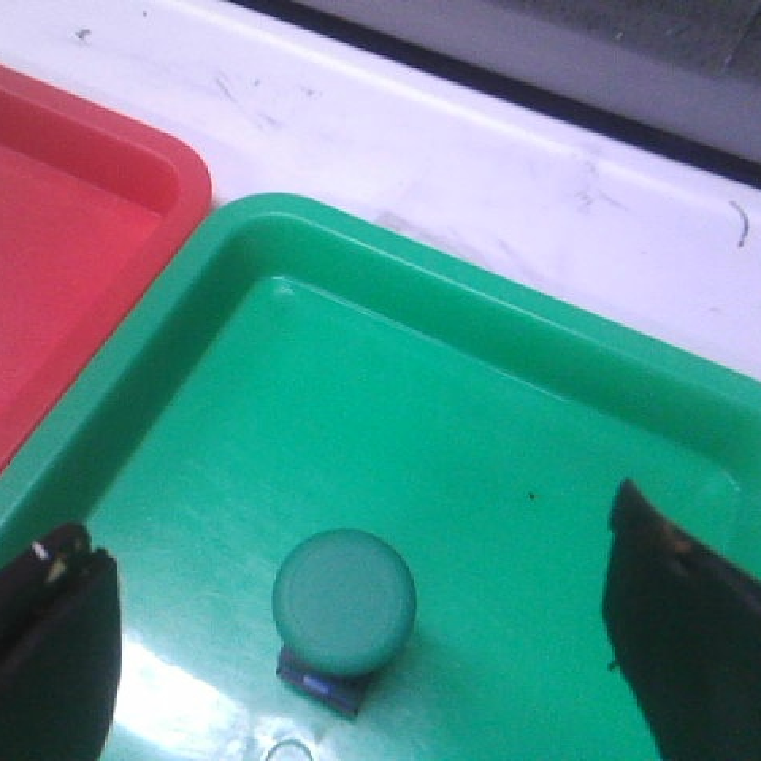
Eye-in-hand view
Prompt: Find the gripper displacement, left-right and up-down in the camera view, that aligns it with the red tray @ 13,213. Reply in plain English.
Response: 15.5 cm to the left and 0.8 cm up to line up with the red tray @ 13,213.

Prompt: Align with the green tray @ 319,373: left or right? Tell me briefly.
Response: Left!

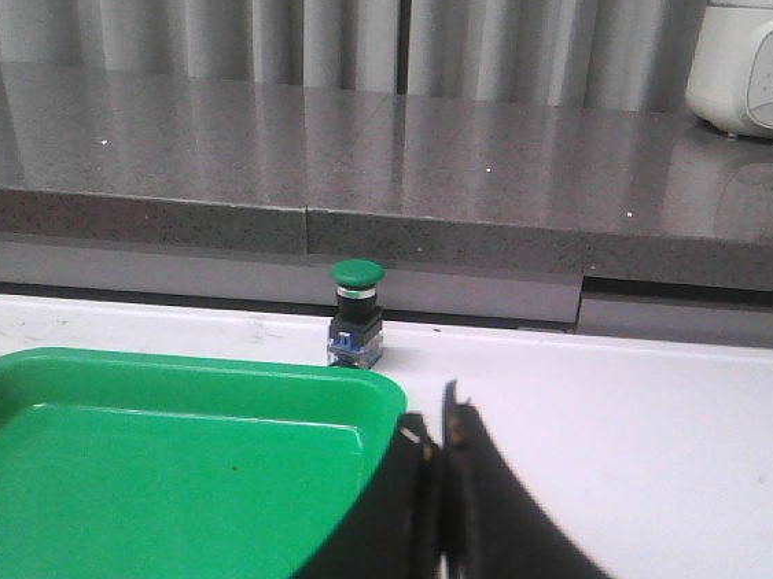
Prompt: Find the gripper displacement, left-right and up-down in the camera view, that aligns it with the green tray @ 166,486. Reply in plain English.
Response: 14.5 cm to the left and 16.4 cm down to line up with the green tray @ 166,486.

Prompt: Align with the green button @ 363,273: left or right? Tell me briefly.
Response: Left!

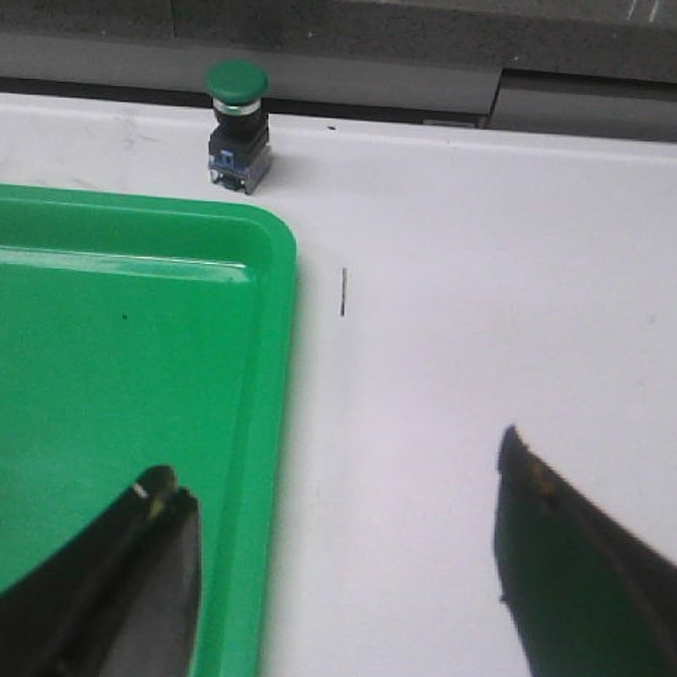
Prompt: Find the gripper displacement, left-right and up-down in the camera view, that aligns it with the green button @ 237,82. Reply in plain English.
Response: 5.9 cm to the left and 5.1 cm up to line up with the green button @ 237,82.

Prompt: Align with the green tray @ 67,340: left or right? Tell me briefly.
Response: Left!

